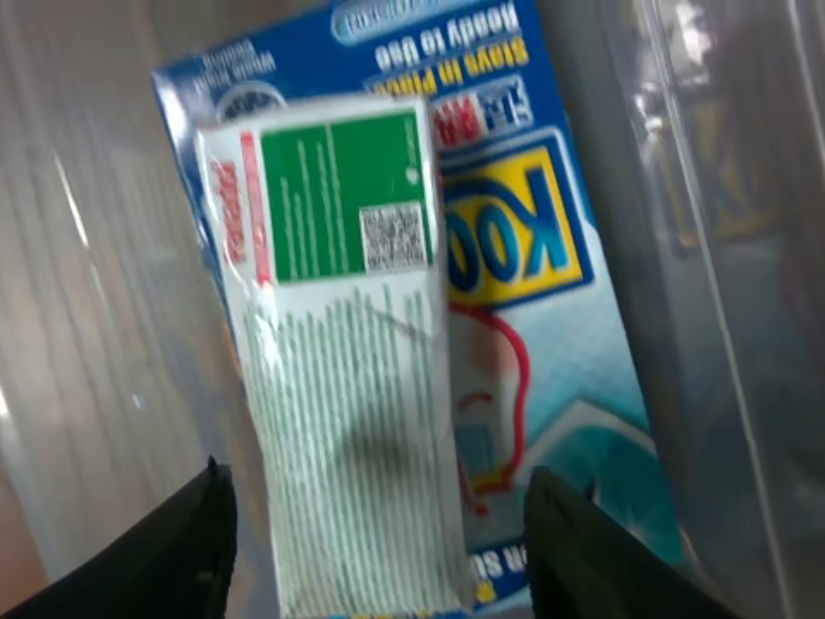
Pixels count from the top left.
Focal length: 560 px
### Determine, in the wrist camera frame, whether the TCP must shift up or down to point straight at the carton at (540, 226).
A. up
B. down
A

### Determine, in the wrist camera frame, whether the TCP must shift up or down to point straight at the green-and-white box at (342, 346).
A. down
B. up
B

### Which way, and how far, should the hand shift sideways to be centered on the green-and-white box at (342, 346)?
Left 0.8cm.

